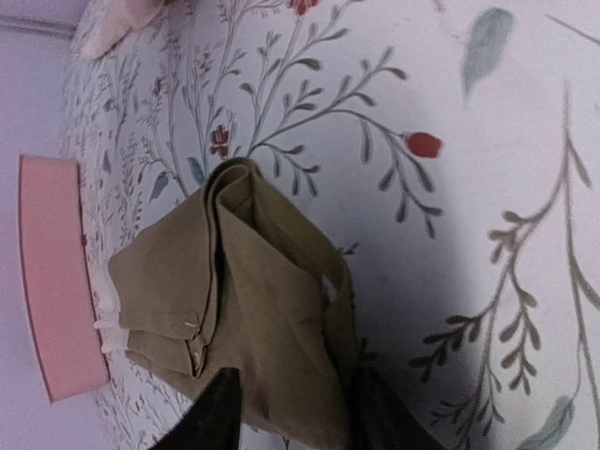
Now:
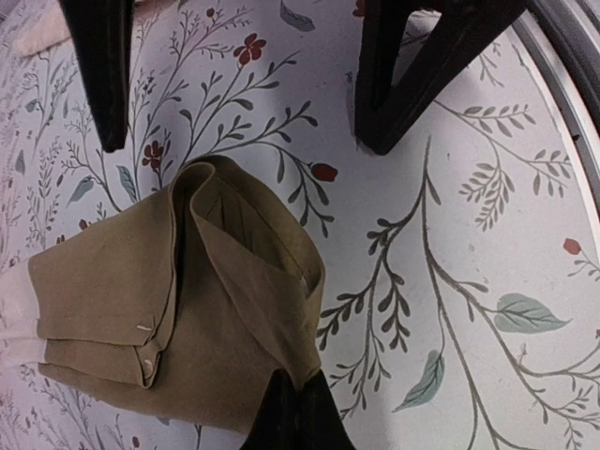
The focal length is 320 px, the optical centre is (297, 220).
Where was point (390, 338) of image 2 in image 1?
[510, 377]
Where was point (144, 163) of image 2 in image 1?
[212, 152]
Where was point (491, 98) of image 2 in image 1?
out of view
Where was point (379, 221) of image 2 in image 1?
[504, 215]
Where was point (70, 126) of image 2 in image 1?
[141, 120]
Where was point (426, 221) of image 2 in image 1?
[570, 214]
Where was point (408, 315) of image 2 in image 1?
[537, 349]
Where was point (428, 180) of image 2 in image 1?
[573, 150]
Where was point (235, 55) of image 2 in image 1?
[290, 6]
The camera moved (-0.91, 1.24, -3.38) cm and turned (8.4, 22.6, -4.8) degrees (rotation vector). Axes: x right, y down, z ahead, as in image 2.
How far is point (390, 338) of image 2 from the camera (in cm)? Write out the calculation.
In image 1: (510, 377)
Lens distortion: too large to triangulate
Estimated depth ≈ 10.8 cm
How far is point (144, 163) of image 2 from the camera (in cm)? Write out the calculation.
In image 1: (212, 152)
Lens distortion: too large to triangulate
Estimated depth ≈ 15.3 cm
